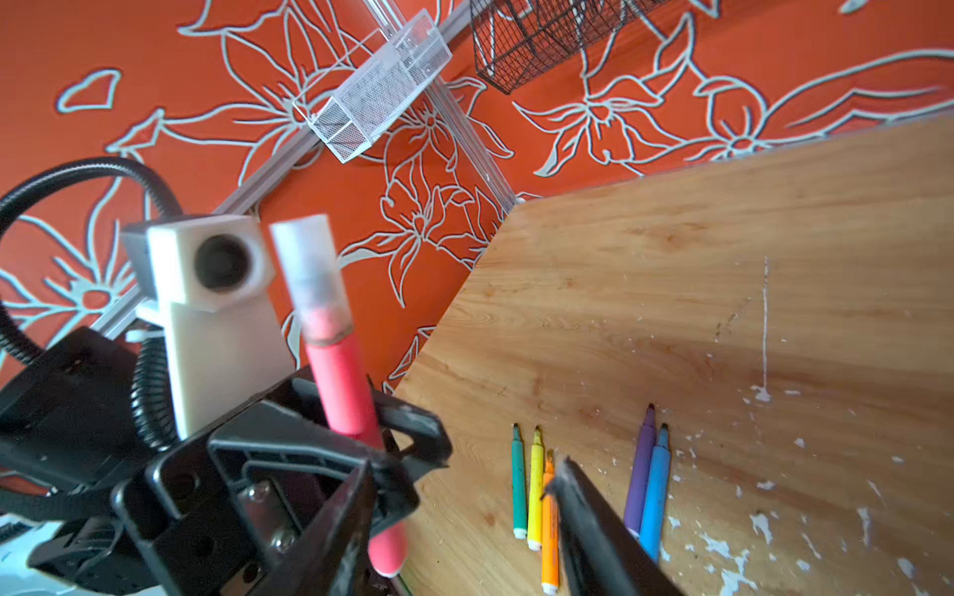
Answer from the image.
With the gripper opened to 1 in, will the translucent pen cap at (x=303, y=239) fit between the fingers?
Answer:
Yes.
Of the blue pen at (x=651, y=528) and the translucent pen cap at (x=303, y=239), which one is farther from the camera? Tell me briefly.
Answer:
Looks like the blue pen.
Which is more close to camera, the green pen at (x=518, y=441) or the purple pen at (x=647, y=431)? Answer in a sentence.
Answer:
The purple pen is nearer the lens.
